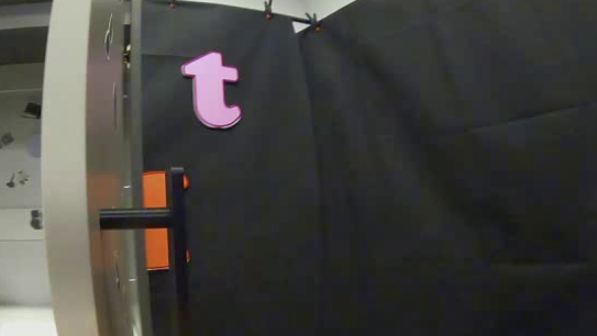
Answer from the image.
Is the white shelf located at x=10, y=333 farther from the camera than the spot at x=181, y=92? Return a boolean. False
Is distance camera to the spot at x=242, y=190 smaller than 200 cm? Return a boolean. True
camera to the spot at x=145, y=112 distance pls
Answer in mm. 920 mm.
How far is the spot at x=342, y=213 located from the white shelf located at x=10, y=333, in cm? 99.2 cm.
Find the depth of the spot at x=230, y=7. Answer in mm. 1231 mm.
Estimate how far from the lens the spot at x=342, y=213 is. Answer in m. 1.146 m.
